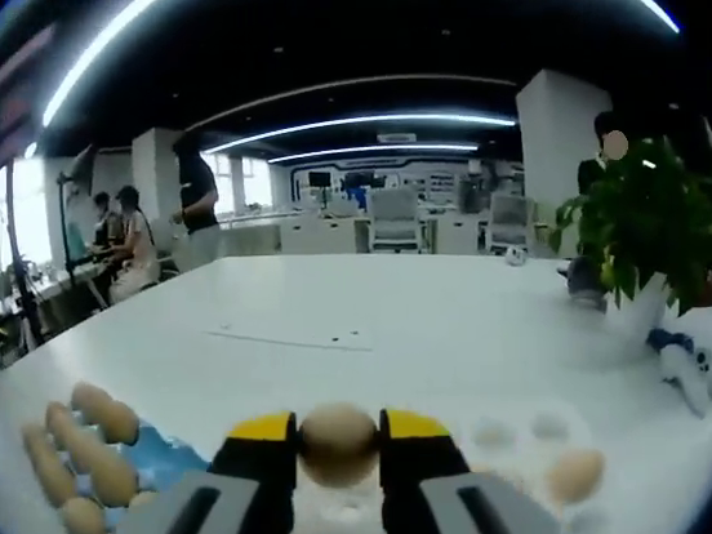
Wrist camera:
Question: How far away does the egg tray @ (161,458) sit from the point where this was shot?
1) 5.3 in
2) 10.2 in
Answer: 1

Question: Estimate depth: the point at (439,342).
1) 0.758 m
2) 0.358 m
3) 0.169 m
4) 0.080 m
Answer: 2

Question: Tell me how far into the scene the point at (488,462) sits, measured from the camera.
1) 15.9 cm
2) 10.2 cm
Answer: 1

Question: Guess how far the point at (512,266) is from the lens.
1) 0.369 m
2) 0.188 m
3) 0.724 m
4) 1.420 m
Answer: 3

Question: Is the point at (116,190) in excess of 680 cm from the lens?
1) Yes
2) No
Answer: 2

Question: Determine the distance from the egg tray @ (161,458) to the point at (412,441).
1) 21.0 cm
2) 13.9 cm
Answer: 1

